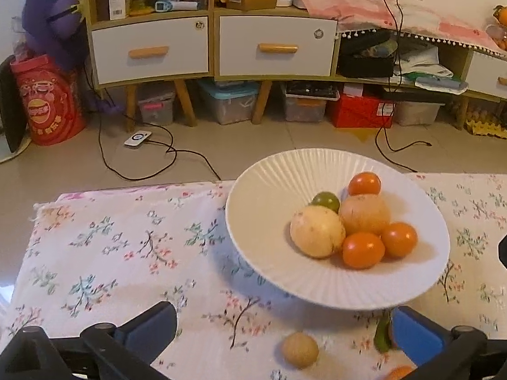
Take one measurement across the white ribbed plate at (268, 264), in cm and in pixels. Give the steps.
Real size ≈ 20.8 cm
Edge pixels: (226, 201), (448, 257)
Size in pixels = sqrt((448 - 226)^2 + (257 - 201)^2) = 229 px
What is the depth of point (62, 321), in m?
0.236
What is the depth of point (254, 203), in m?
0.321
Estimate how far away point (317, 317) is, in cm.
27.3
